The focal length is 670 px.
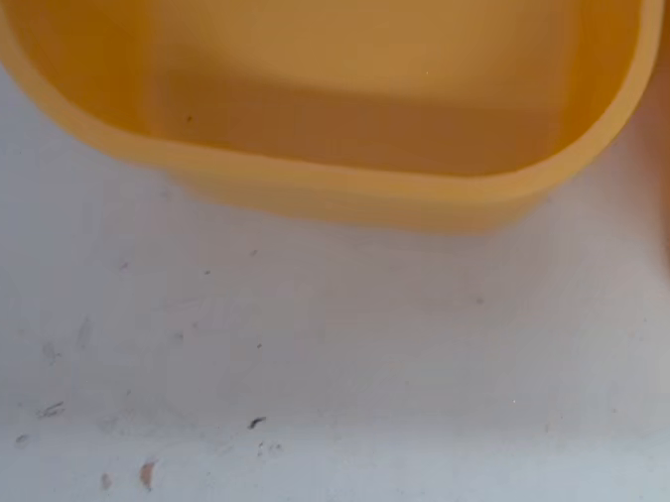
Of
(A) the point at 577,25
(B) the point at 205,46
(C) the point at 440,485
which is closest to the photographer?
(C) the point at 440,485

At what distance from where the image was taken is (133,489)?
0.218 meters

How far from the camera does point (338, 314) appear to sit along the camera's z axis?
0.731 feet

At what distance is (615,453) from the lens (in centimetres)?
19.8

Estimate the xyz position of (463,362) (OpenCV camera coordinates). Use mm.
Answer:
(42, 34, 213)

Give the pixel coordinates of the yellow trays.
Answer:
(317, 192)

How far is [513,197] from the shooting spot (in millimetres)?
156

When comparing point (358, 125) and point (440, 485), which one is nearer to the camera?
point (440, 485)

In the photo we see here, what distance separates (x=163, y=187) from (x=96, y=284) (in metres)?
0.036

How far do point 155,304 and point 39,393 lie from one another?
0.043 meters

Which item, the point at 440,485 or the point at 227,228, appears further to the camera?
the point at 227,228

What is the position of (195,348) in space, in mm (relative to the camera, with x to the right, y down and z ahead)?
(-42, 31, 227)

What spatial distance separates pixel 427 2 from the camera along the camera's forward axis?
0.242 m

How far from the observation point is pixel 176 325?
23.0 cm

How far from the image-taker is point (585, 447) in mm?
200

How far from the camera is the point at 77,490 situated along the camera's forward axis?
0.221 metres

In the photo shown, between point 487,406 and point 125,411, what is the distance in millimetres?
114

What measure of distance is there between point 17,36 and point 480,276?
13.3 centimetres
